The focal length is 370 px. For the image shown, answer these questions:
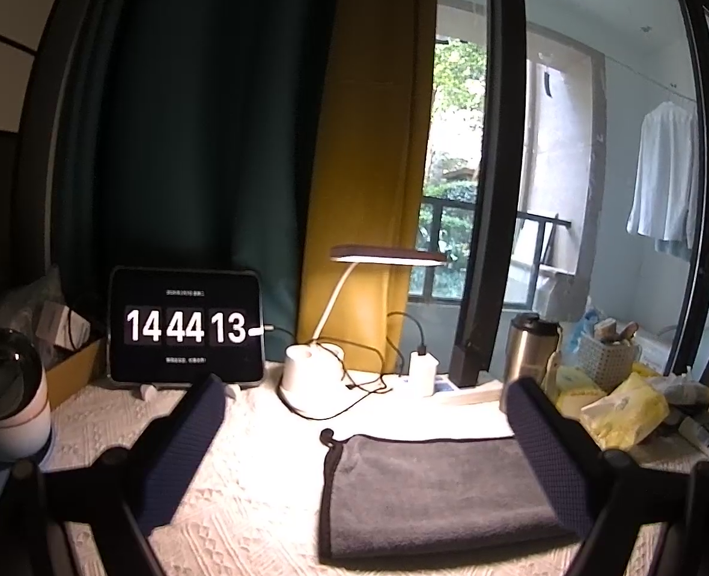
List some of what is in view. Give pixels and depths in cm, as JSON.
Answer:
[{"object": "tablet clock", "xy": [185, 327], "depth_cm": 52.4}, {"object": "white desk lamp", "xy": [317, 372], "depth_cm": 54.7}, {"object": "cream textured tablecloth", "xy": [244, 570], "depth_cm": 23.7}, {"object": "grey towel", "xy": [437, 486], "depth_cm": 37.0}]

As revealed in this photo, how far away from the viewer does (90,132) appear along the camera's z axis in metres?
0.47

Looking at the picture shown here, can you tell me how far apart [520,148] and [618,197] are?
6.517 feet

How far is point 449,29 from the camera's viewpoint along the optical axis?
174.2 centimetres

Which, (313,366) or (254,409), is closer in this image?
(254,409)

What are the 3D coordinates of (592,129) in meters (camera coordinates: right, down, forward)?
(1.575, -1.047, 1.910)

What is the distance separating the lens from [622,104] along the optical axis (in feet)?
5.82

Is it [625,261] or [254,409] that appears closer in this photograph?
[254,409]

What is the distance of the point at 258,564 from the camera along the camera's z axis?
247 millimetres

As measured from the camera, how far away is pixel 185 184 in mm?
530

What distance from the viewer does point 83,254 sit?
523 mm

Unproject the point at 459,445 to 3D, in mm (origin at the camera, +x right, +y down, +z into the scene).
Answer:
(141, 214, 454)

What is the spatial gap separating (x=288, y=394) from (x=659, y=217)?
1981 millimetres

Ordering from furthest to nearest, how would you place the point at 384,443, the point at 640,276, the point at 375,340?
1. the point at 640,276
2. the point at 375,340
3. the point at 384,443

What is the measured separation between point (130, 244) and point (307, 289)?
321 millimetres

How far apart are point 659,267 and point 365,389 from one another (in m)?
2.42

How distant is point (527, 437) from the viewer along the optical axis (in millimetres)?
94

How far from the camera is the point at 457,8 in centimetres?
171.4
